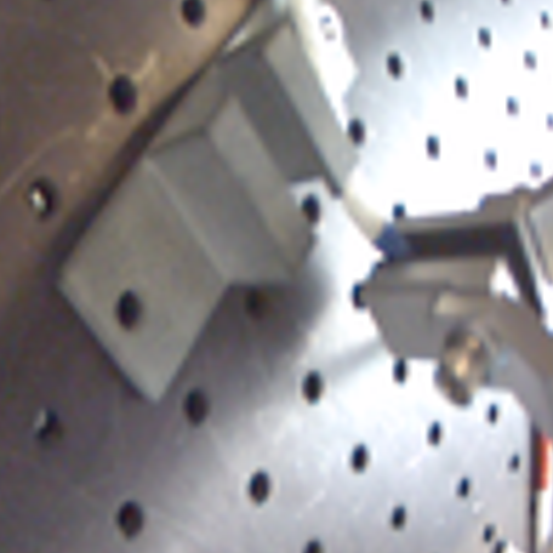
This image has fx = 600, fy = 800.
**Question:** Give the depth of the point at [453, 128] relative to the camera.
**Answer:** 190 mm

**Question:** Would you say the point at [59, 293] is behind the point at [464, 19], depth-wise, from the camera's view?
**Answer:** no

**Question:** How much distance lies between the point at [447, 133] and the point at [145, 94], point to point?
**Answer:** 105 mm

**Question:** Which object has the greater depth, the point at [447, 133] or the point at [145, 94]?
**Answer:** the point at [447, 133]

